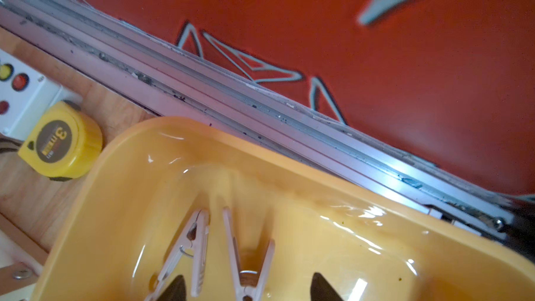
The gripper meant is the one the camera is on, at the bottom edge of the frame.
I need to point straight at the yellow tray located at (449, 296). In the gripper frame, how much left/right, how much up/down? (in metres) right 0.128, down 0.036
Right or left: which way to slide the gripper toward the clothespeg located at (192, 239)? left
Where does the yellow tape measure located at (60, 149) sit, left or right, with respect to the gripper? left
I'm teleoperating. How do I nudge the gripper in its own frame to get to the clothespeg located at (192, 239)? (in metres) left 0.046, down 0.024, forward 0.052
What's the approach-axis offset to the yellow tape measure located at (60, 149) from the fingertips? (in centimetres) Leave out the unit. 9.2
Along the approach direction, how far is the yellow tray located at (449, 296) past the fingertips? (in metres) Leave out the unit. 0.019
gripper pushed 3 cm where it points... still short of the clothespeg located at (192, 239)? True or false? true
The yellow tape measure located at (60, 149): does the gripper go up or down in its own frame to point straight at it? up
